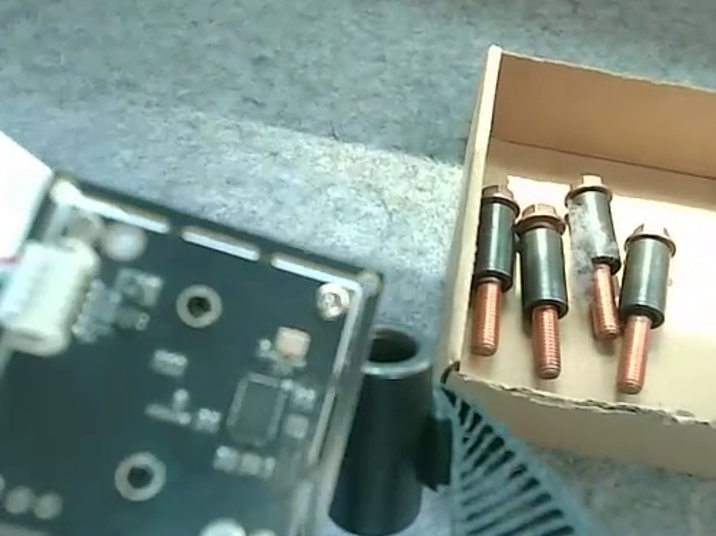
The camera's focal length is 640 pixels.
For someone looking through this camera's viewfinder, is the bolt at [539, 227] on their left or right?
Answer: Right
I want a half-size crop that includes the bolt at [539, 227]. Which half do I discard, left or right?
Answer: Left
